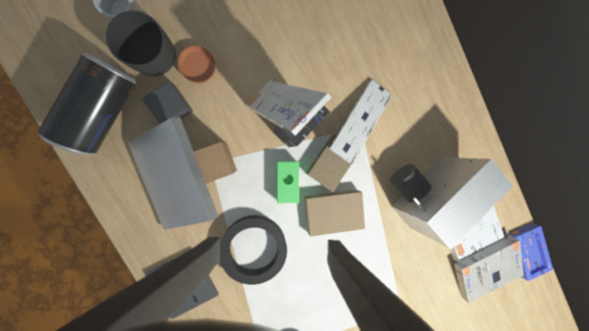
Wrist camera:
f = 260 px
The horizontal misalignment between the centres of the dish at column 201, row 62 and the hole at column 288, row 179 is 22 centimetres.
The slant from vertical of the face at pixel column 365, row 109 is 78°.
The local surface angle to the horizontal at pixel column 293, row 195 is 0°.
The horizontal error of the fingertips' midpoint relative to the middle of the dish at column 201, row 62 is 21 centimetres.
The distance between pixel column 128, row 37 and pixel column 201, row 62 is 10 centimetres.
